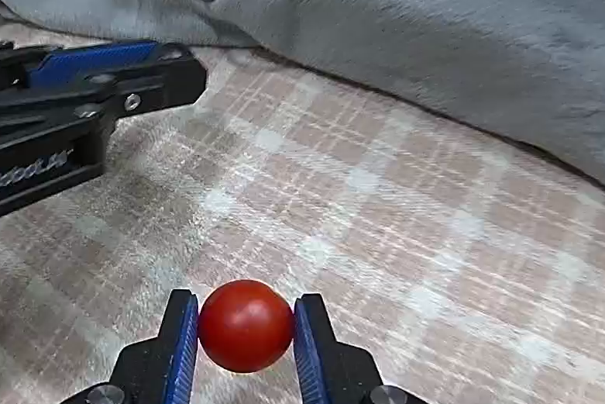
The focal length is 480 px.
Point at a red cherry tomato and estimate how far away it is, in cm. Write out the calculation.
Position in the image: (246, 320)
Edges: (211, 359), (277, 293)
Apparent size = sqrt((277 - 211)^2 + (359 - 293)^2) = 93 px
Physical size: about 2.5 cm
Distance = focal length * physical size / apparent size = 480 * 2.5 / 93 = 12.9 cm
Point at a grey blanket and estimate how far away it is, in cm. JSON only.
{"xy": [436, 19], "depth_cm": 17.4}
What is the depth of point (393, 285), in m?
0.176
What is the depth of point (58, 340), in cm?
19.0
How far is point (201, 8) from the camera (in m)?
0.243
